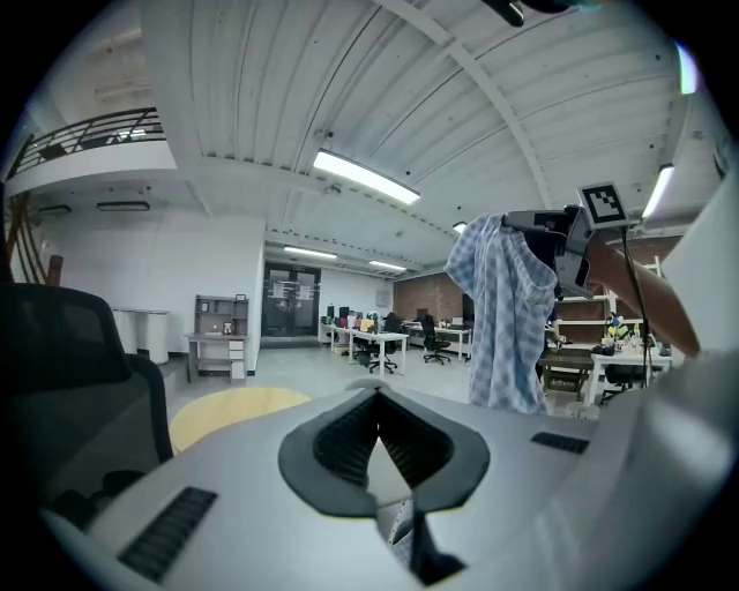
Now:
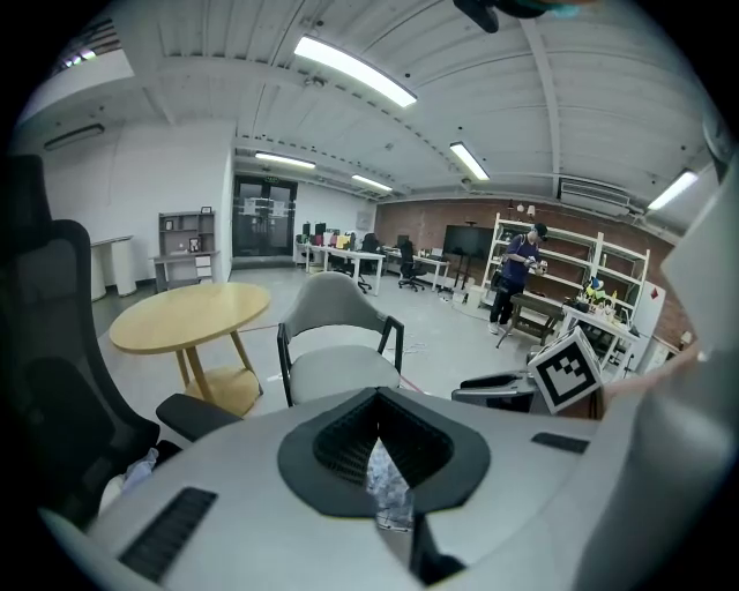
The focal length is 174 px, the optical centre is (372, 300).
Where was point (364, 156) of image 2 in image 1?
[378, 243]
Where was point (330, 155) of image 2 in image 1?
[349, 245]
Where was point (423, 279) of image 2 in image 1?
[448, 350]
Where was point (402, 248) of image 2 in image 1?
[422, 322]
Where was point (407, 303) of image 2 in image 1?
[434, 377]
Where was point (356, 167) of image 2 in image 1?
[372, 254]
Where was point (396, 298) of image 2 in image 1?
[423, 374]
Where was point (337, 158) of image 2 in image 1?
[355, 248]
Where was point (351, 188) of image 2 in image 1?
[369, 271]
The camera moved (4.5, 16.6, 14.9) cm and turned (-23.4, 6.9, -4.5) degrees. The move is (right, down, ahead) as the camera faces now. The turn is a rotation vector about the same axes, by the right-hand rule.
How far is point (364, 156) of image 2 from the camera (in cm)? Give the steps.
Match in image 1: (378, 243)
Lens distortion: too large to triangulate
Depth by eye ≈ 314.4 cm
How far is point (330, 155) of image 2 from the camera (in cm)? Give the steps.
Match in image 1: (349, 245)
Lens distortion: too large to triangulate
Depth by eye ≈ 317.9 cm
